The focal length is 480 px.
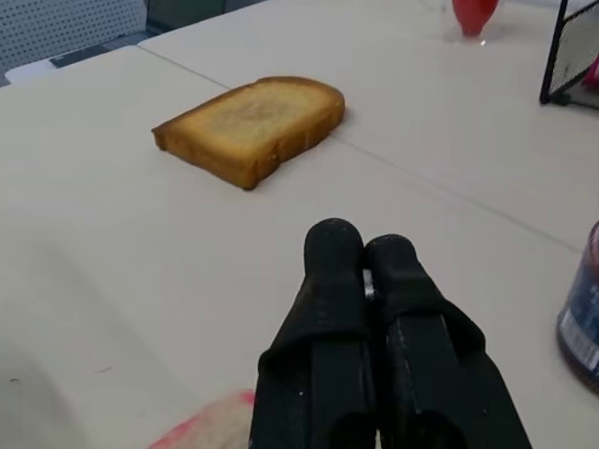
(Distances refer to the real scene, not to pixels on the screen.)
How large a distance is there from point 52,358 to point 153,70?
1.309ft

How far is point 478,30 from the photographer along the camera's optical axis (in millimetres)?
499

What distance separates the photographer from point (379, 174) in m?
0.334

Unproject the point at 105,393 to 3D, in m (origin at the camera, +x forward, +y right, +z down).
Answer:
(0.219, -0.089, 0.078)

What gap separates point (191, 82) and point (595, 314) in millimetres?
441

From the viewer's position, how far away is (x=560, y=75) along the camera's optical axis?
1.254ft

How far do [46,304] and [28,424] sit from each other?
0.075 metres

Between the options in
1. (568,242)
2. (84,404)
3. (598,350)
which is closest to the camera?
(598,350)

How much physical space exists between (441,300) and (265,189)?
26.9cm

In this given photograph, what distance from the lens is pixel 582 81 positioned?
1.303 ft

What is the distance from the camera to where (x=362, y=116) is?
0.407m

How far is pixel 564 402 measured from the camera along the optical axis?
0.627 feet

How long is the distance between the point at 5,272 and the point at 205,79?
0.975ft

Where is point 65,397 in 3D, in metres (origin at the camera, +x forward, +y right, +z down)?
(0.220, -0.108, 0.080)

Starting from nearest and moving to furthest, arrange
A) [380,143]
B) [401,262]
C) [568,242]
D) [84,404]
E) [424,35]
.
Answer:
[401,262], [84,404], [568,242], [380,143], [424,35]

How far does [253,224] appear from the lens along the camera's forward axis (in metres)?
0.306

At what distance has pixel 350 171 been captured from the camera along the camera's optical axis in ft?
1.124

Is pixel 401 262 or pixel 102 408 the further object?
pixel 102 408

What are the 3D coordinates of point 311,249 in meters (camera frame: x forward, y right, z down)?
(0.095, 0.003, 0.005)

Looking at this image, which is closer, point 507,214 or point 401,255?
point 401,255

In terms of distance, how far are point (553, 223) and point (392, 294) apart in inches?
9.57

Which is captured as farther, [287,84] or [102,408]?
[287,84]

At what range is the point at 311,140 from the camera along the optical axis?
14.58 inches
